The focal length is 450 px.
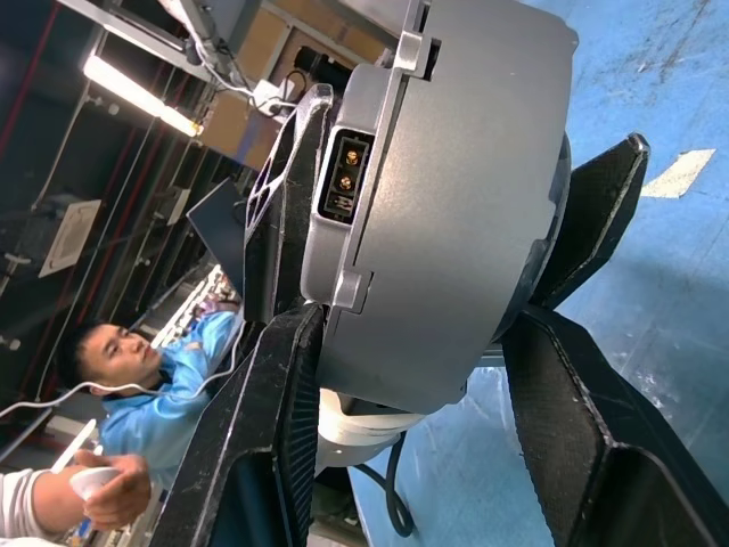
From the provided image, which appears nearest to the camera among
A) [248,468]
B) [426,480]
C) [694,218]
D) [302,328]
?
[248,468]

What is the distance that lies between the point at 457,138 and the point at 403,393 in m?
0.050

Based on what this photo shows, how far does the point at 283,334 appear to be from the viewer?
8.1 centimetres

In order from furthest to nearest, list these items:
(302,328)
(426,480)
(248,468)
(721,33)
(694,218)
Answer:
1. (426,480)
2. (721,33)
3. (694,218)
4. (302,328)
5. (248,468)

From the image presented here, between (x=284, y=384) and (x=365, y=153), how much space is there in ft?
0.140

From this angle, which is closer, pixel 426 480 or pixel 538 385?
pixel 538 385

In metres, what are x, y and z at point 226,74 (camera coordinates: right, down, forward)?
(-0.323, -0.499, 1.105)

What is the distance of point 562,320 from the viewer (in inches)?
3.30

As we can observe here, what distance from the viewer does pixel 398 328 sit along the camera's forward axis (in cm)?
8.0

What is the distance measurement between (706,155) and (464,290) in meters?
0.190

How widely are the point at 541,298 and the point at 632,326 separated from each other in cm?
11.1

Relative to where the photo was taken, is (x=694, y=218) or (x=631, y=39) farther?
(x=631, y=39)

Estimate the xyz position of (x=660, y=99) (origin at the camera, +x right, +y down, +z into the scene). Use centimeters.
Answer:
(16.4, -9.5, 23.9)

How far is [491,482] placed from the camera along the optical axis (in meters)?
0.228

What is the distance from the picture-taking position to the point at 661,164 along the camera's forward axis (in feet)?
0.713

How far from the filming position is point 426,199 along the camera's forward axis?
74mm

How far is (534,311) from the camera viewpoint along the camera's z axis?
0.291ft

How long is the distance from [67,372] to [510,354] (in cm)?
132.3

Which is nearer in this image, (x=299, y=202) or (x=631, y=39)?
(x=299, y=202)

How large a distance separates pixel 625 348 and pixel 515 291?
0.140 meters

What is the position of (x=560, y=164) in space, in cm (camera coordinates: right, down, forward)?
(3.6, -2.0, 7.8)

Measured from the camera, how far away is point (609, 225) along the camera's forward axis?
9.3cm

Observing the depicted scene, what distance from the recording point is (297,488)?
2.65 inches
